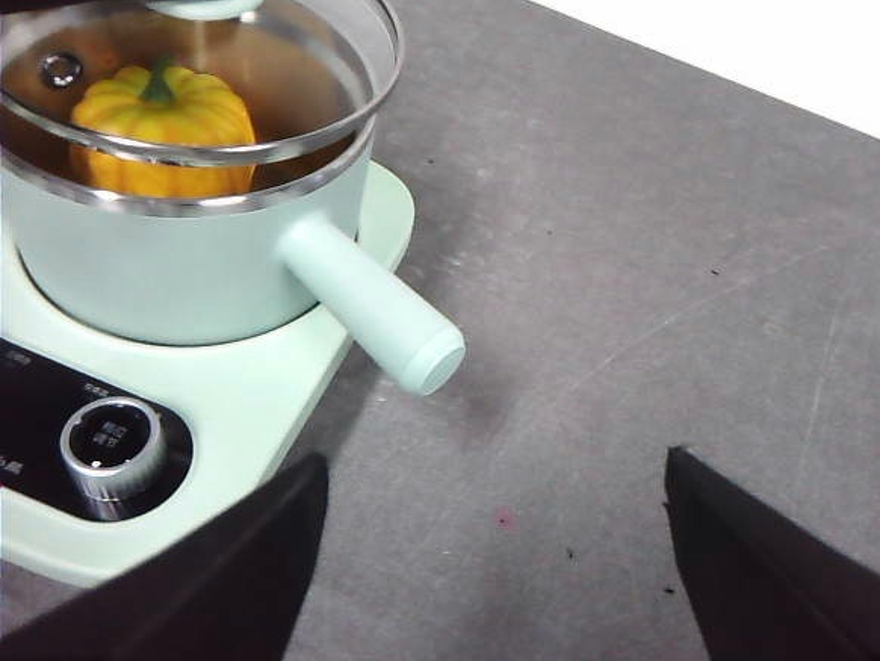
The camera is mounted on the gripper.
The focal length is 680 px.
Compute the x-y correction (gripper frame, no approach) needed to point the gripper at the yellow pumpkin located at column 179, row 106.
left: 14.5 centimeters and up: 4.5 centimeters
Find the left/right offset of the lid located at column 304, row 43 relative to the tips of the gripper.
left: 9.1 centimeters
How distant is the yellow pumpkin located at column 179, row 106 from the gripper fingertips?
27.0 centimeters
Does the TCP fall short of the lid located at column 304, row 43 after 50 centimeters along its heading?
no
